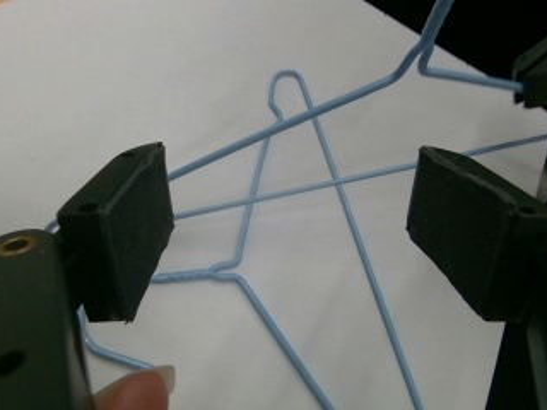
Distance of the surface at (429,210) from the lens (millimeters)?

103 millimeters

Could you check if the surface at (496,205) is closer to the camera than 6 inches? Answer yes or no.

yes

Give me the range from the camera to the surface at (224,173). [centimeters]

29.3 centimeters

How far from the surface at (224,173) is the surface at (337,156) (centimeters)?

10.7 centimeters

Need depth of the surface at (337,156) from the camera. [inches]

13.2 inches

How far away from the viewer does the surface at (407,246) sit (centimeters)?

30.3 centimeters

